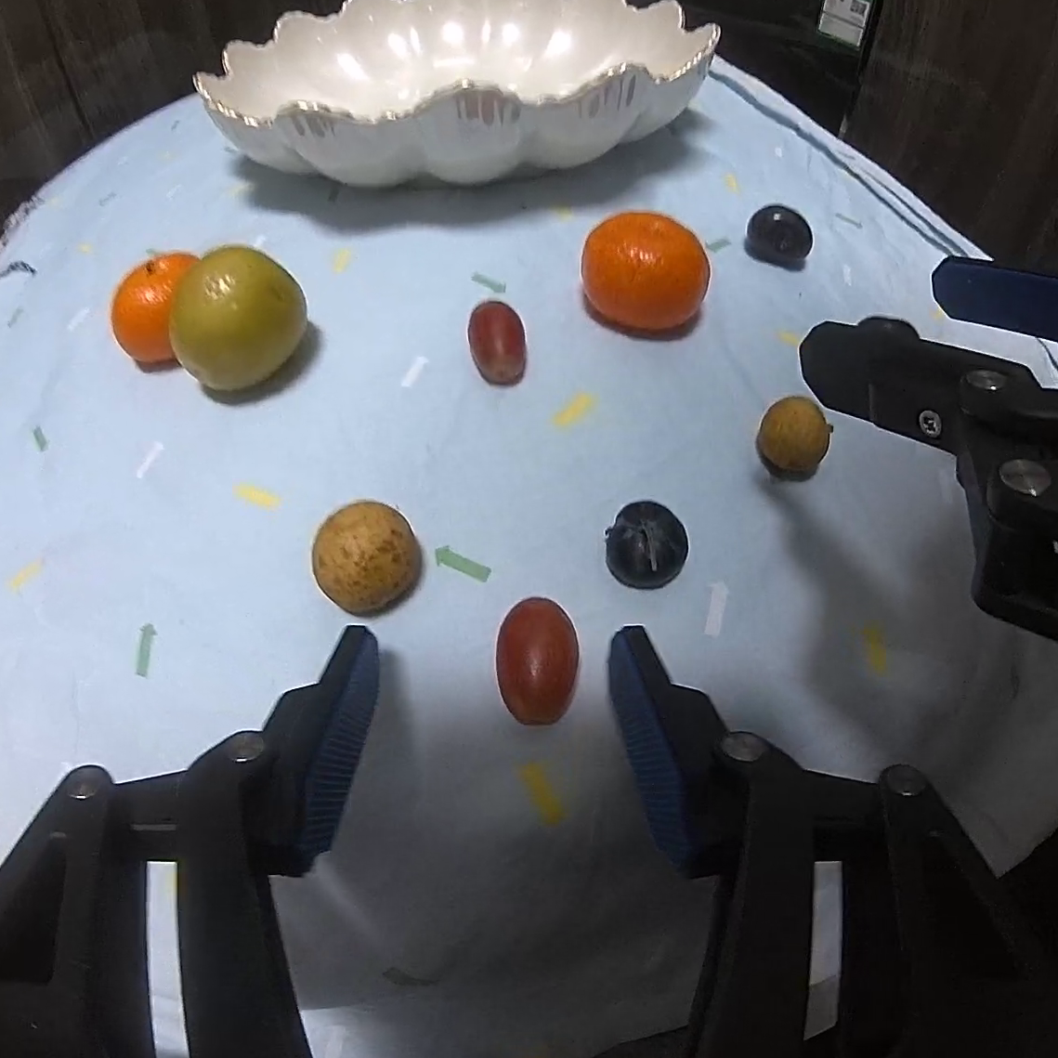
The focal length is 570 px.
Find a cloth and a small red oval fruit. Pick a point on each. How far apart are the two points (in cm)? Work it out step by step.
Cloth: at (491, 907), depth ≈ 10.6 cm
Small red oval fruit: at (538, 639), depth ≈ 12.4 cm
Gap in the image plane ≈ 6.3 cm
Depth gap = 12.4 - 10.6 = 1.8 cm
Straight-line distance = √(gap in the image plane² + depth gap²) = √(6.3² + 1.8²) = 6.6 cm
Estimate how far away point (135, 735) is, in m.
0.127
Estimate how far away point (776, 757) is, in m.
0.070
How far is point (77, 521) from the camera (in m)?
0.161
